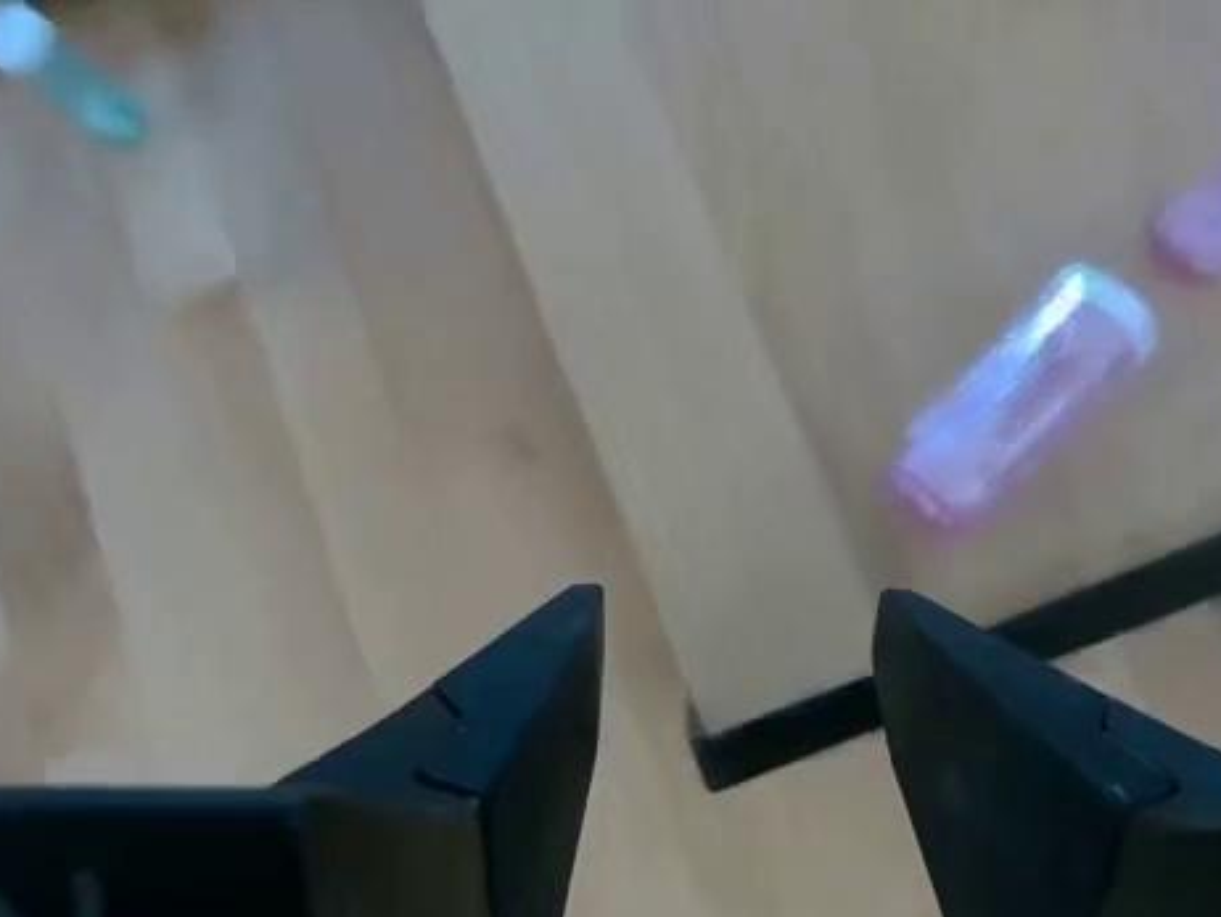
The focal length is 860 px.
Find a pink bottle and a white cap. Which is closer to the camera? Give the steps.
Pink bottle: at (1076, 344), depth ≈ 19.7 cm
White cap: at (33, 38), depth ≈ 33.3 cm
Comparison: 19.7 < 33.3
Closer: pink bottle
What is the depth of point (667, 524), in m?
0.21
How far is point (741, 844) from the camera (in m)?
0.33
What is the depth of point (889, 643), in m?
0.10
